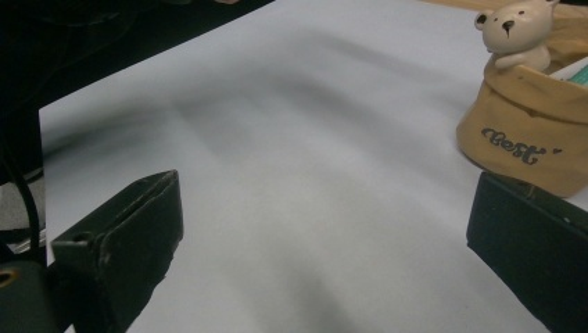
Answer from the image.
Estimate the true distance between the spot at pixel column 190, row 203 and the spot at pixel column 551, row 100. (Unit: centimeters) About 23.5 cm
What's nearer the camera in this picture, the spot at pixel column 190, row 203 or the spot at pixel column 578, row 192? The spot at pixel column 578, row 192
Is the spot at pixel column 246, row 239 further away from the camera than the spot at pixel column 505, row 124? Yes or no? Yes
